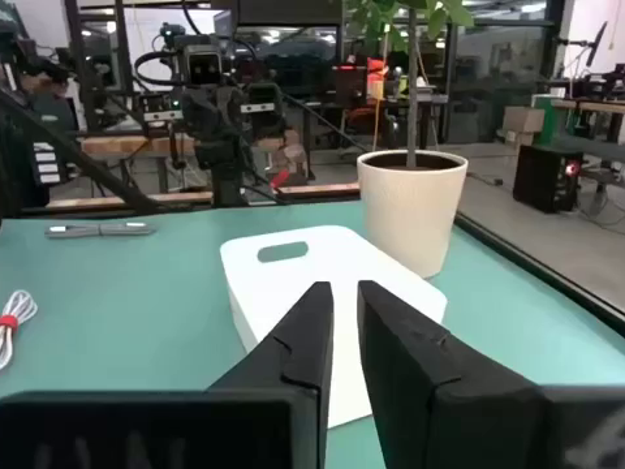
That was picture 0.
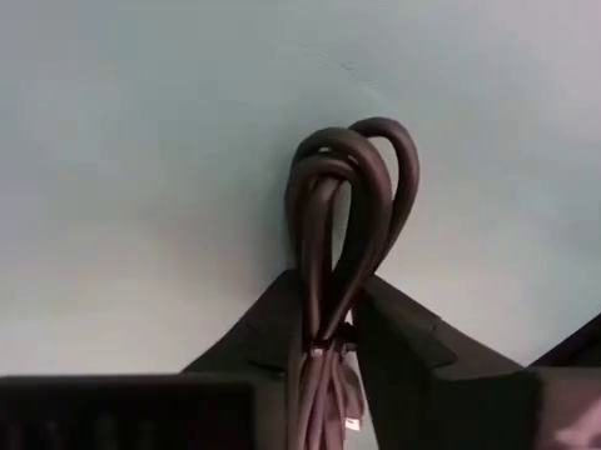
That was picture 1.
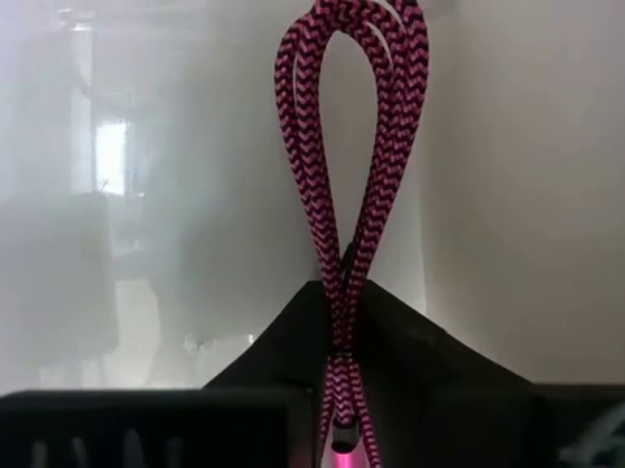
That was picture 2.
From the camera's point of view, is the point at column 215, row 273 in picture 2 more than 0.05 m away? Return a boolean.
true
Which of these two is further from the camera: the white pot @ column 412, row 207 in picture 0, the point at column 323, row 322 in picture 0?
the white pot @ column 412, row 207 in picture 0
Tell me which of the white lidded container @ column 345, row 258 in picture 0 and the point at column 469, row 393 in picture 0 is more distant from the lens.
the white lidded container @ column 345, row 258 in picture 0
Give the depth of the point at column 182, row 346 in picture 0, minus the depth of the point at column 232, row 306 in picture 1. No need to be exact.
0.26 m
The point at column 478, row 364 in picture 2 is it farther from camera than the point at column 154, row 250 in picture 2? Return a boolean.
false
